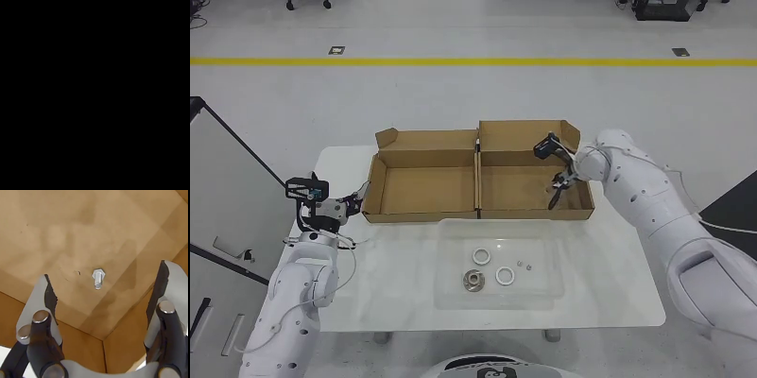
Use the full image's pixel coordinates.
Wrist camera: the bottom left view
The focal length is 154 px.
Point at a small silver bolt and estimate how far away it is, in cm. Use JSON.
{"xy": [98, 278], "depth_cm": 17.0}
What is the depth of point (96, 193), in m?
0.15
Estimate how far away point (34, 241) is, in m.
0.15
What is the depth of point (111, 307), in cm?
19.5
